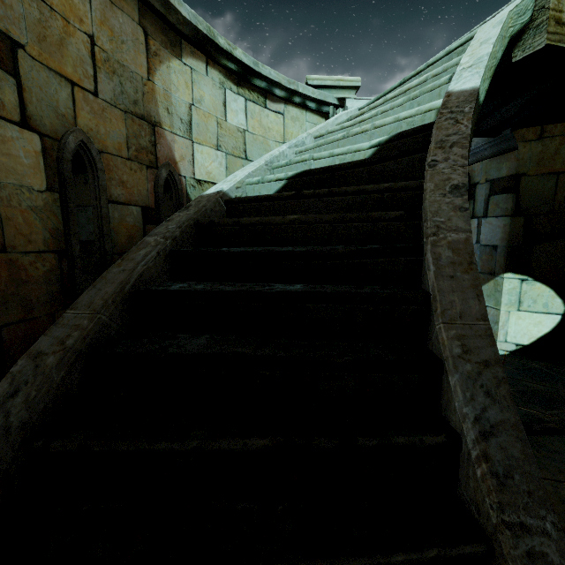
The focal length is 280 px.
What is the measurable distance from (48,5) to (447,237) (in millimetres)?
3008

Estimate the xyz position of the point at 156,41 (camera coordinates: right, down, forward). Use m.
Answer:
(-1.23, -2.36, 2.77)

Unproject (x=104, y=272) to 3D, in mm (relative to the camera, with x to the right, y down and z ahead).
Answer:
(-1334, -76, 2119)

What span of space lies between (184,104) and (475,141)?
5890 mm

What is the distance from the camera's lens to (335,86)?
183 inches

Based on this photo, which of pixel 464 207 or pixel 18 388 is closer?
pixel 18 388

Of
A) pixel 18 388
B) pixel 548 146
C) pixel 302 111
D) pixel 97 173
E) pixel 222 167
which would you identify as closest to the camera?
pixel 18 388

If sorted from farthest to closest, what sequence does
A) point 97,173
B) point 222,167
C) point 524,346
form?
point 524,346 → point 222,167 → point 97,173

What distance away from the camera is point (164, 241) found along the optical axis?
2.39 metres

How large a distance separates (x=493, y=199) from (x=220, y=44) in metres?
5.62

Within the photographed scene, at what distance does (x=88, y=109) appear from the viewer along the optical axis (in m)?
2.17

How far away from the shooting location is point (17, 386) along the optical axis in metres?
1.40

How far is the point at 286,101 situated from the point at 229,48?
116cm

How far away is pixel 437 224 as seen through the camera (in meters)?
1.84

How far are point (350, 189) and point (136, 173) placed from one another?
196 centimetres

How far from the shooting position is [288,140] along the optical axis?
14.7ft

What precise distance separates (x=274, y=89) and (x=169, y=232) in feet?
9.97

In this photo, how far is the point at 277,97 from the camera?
13.9 feet

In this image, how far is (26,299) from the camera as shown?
1731 mm

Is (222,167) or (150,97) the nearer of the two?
(150,97)

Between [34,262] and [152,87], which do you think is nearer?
[34,262]

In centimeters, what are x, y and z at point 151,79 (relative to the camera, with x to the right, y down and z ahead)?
(-127, -197, 274)

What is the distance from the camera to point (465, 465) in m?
1.29
